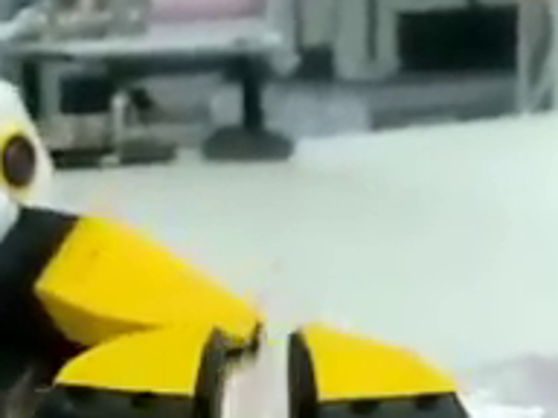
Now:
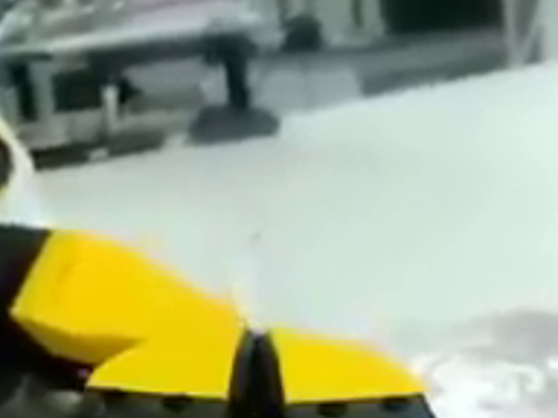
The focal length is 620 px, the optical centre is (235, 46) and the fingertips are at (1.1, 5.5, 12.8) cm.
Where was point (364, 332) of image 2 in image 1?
[395, 337]
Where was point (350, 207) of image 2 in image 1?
[364, 236]
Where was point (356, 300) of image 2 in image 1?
[374, 321]
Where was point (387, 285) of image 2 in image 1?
[403, 317]
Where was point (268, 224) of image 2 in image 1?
[282, 245]
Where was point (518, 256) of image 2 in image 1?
[533, 301]
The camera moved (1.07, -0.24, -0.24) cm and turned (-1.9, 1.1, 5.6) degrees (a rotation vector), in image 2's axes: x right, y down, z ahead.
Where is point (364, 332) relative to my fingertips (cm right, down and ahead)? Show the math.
Match in image 1: (395, 337)
Lens distortion: too large to triangulate
Depth by eye ≈ 20.2 cm
Right of the camera ≈ 4.6 cm
Down from the camera ≈ 10.3 cm
From the fingertips = (right, down, depth) - fingertips = (4.6, 10.3, 20.2) - (1.1, 5.5, 12.8) = (3.5, 4.8, 7.4) cm
If I closed now, would that point be between the fingertips? no
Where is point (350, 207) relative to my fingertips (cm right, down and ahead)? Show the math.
Match in image 1: (364, 236)
Lens distortion: too large to triangulate
Depth by eye ≈ 36.2 cm
Right of the camera ≈ 7.0 cm
Down from the camera ≈ 9.8 cm
From the fingertips = (right, down, depth) - fingertips = (7.0, 9.8, 36.2) - (1.1, 5.5, 12.8) = (5.9, 4.3, 23.4) cm
If I closed now, would that point be between the fingertips? no
